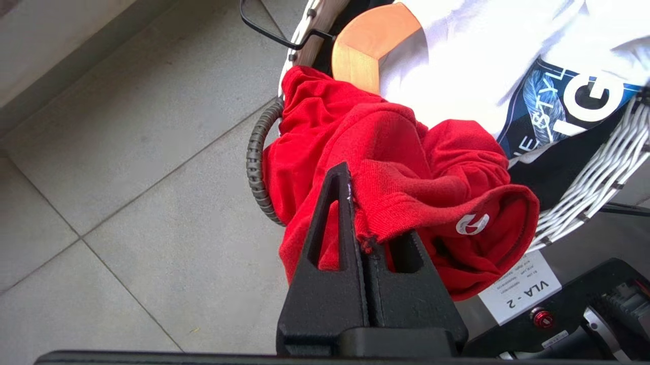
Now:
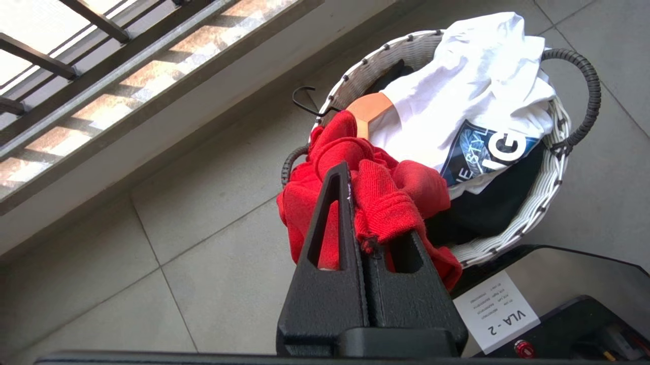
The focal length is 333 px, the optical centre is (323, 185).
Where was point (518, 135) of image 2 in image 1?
[613, 81]
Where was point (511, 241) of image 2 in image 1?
[572, 228]
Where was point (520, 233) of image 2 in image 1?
[584, 217]
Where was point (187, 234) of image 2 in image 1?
[108, 195]
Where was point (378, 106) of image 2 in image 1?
[396, 30]
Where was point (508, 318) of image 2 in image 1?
[530, 289]
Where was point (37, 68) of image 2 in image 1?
out of view
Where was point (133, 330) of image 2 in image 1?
[68, 312]
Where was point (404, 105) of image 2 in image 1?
[439, 27]
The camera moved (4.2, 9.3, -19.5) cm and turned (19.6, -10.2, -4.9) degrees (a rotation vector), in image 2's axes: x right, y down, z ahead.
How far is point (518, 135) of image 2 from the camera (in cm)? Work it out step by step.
Match in image 1: (613, 81)
Lens distortion: small
Without the rotation = (613, 81) rotated by (-19.6, 10.2, 4.9) degrees = (727, 221)
Shift in x = 727 - 518 = 209 px
Pixels from centre = 727 - 323 = 404 px
Depth = (focal length * move right - pixels from centre * move ahead) / shift = (333 * 4.2 - 404 * (-19.5)) / 209 = (1398.6 - (-7878)) / 209 = 9276.6 / 209 = 44.4 cm
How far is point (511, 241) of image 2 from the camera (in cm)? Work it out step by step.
Match in image 1: (572, 228)
Lens distortion: small
Without the rotation = (572, 228) rotated by (-19.6, 10.2, 4.9) degrees = (716, 410)
Shift in x = 716 - 511 = 205 px
Pixels from centre = 716 - 323 = 393 px
Depth = (focal length * move right - pixels from centre * move ahead) / shift = (333 * 4.2 - 393 * (-19.5)) / 205 = (1398.6 - (-7663.5)) / 205 = 9062.1 / 205 = 44.2 cm
